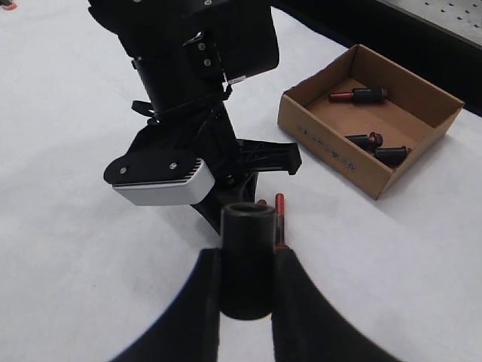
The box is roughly 0.15 metres across.
